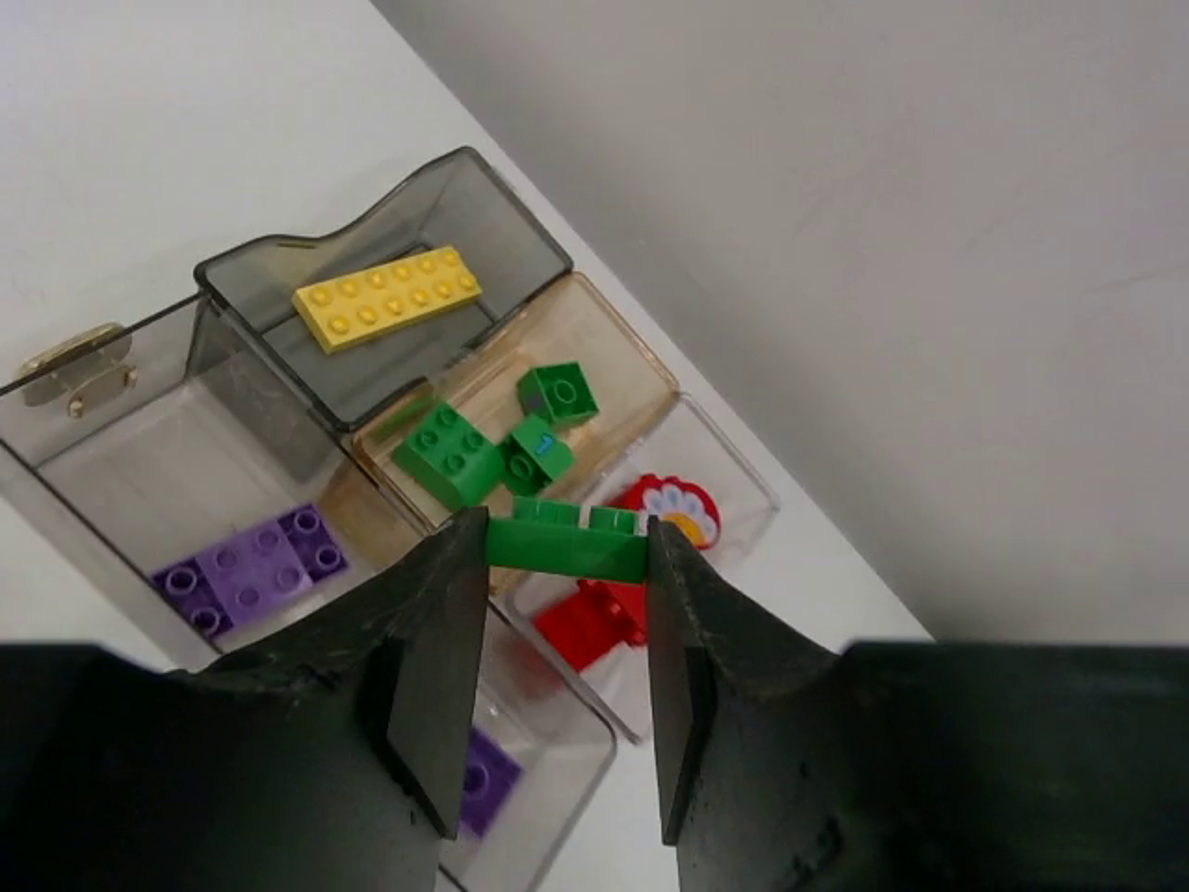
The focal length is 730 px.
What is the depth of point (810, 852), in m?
0.045
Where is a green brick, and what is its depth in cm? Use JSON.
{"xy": [554, 391], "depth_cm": 38.1}
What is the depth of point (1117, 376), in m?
0.401
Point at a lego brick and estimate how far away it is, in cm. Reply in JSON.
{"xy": [353, 307], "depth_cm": 34.9}
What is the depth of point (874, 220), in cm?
42.1
